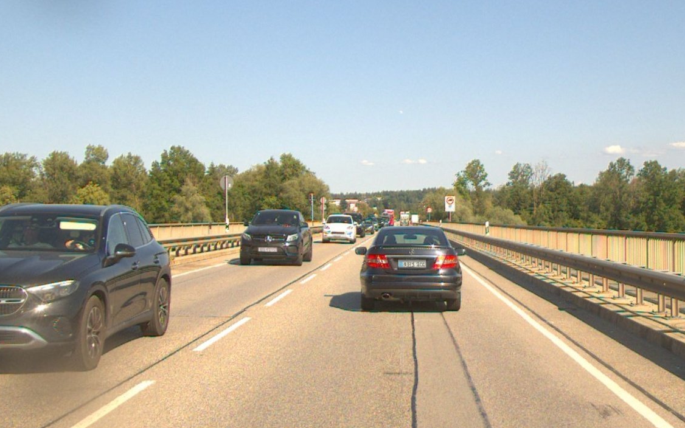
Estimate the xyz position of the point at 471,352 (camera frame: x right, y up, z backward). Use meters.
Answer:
(1.51, -1.55, -11.43)

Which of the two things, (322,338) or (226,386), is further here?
(322,338)

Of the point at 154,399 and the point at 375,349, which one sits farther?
the point at 375,349

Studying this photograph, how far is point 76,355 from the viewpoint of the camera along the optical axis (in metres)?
10.3

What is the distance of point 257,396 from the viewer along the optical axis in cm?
857

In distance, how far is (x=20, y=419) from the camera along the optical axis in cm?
764

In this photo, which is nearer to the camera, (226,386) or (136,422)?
(136,422)

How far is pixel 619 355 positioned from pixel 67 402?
20.2 feet

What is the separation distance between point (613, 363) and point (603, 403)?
2933mm

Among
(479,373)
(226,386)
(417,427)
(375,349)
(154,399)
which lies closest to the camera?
(417,427)

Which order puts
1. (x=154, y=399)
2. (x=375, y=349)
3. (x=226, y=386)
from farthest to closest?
1. (x=375, y=349)
2. (x=226, y=386)
3. (x=154, y=399)

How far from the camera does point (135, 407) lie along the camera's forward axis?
26.3ft

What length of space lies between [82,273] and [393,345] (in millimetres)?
3932

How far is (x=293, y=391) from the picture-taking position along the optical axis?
8787 mm

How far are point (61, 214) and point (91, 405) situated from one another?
393cm

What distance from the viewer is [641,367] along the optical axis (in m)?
10.3

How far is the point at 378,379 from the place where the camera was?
31.2 feet

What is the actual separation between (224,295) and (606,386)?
11.5 meters

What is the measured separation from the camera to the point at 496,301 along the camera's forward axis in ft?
60.5

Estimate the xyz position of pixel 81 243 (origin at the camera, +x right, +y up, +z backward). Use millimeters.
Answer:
(-3362, -367, -12987)

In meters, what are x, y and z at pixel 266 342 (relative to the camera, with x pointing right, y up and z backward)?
(-0.94, -1.53, -12.36)

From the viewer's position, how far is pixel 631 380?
9.42 meters

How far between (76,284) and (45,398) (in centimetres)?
158
